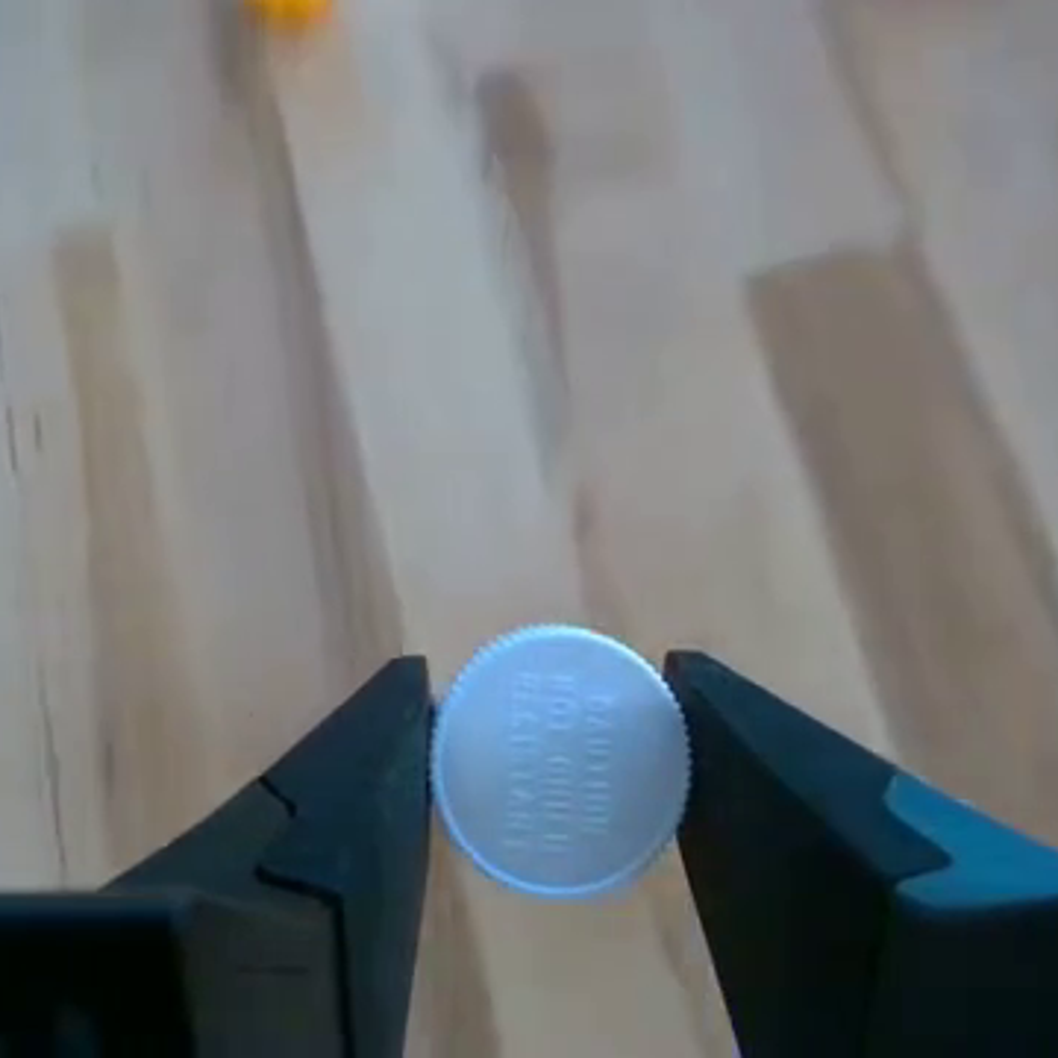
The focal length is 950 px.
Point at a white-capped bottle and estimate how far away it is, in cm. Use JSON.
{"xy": [559, 759], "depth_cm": 8.9}
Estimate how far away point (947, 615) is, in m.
0.193
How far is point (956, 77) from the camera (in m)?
0.214
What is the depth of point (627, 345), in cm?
20.6
